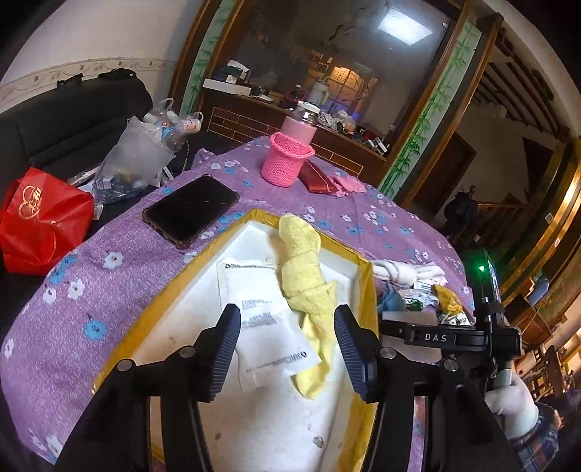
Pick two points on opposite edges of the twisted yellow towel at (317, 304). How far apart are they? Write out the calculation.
Physical size: about 4.9 cm
Edge pixels: (290, 308), (336, 302)
Size in the image = sqrt((336 - 290)^2 + (308 - 302)^2) = 46 px
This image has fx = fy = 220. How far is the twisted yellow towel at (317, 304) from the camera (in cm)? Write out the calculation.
Depth = focal length * physical size / size in the image = 220 * 4.9 / 46 = 23.4 cm
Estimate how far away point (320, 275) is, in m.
0.236
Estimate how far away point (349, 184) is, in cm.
57.1
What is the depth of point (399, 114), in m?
1.077
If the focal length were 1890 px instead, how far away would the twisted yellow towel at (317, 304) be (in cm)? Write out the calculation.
Depth = focal length * physical size / size in the image = 1890 * 4.9 / 46 = 201.3 cm
